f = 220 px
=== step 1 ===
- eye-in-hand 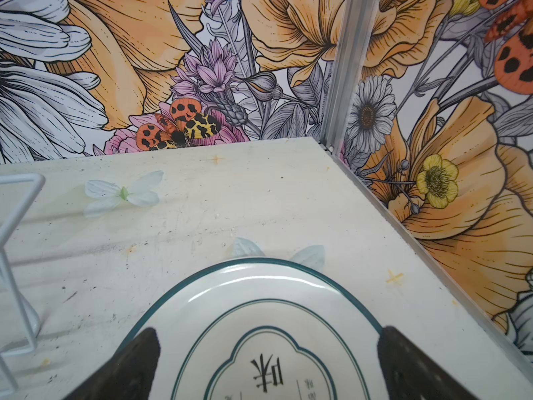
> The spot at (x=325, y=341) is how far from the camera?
150 mm.
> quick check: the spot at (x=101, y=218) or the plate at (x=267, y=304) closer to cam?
The plate at (x=267, y=304).
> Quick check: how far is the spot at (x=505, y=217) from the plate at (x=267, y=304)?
257 mm.
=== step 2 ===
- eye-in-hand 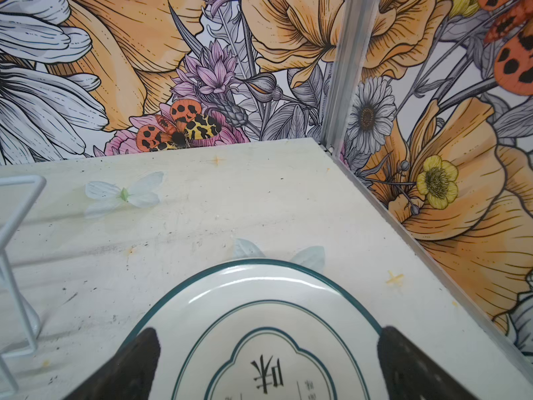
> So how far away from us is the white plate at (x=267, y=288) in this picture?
176 mm.
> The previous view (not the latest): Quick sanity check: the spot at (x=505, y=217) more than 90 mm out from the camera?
Yes.
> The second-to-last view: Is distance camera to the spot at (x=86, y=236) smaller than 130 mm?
No.
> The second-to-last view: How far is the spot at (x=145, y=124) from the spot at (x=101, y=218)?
195 mm.
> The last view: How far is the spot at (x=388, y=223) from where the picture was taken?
287 mm.
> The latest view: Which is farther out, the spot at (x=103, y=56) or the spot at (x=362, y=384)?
The spot at (x=103, y=56).
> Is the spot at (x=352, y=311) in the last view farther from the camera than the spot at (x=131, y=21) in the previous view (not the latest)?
No.
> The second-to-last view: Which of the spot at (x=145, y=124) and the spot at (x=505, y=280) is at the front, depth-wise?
The spot at (x=505, y=280).
